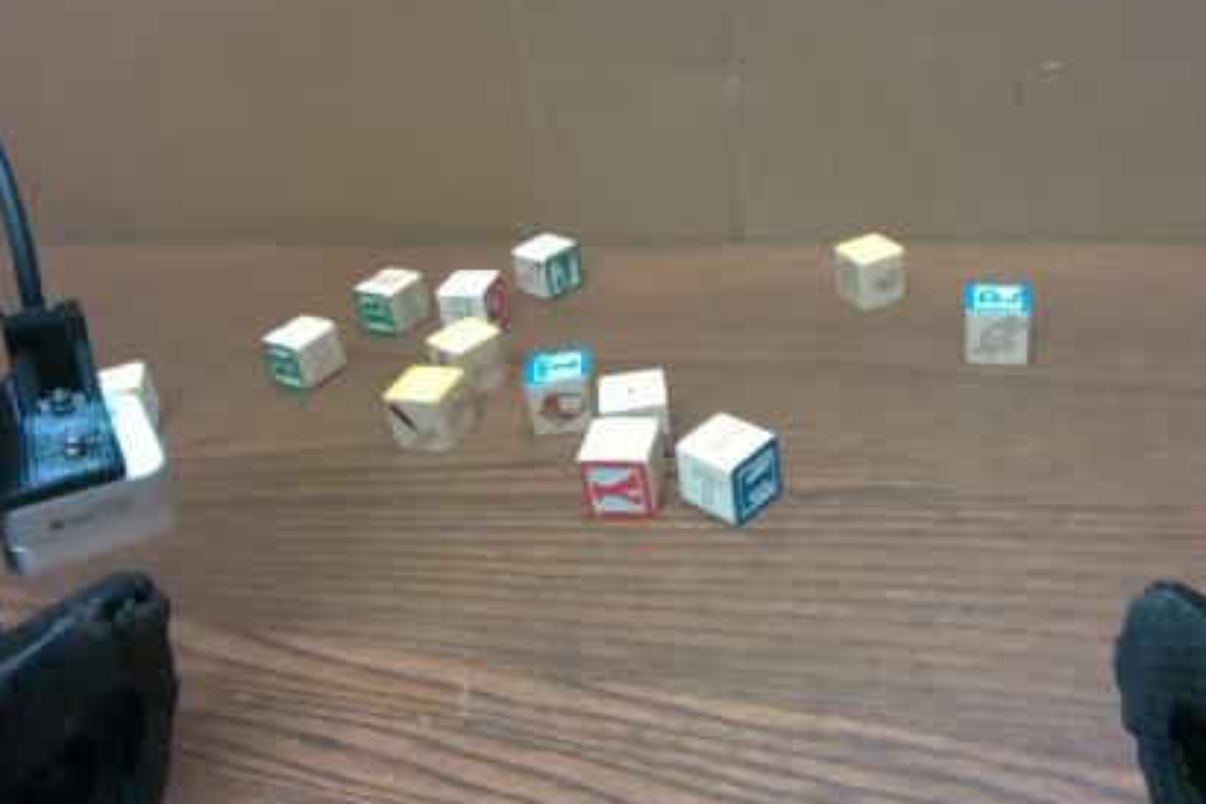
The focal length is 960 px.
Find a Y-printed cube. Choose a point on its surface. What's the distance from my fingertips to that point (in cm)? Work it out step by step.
Where the fingertips would meet: at (664, 627), depth ≈ 9.5 cm
Y-printed cube: at (729, 447), depth ≈ 38.7 cm
Ahead = object depth - fingertip depth = 38.7 - 9.5 = 29.2 cm
Right of the fingertips ≈ 2.6 cm
Down from the fingertips ≈ 3.4 cm
Straight-line distance = √(ahead² + right² + down²) = √(29.2² + 2.6² + 3.4²) = 29.5 cm
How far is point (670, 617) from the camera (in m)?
0.348
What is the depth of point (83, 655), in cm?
7.8
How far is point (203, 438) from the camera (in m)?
0.505
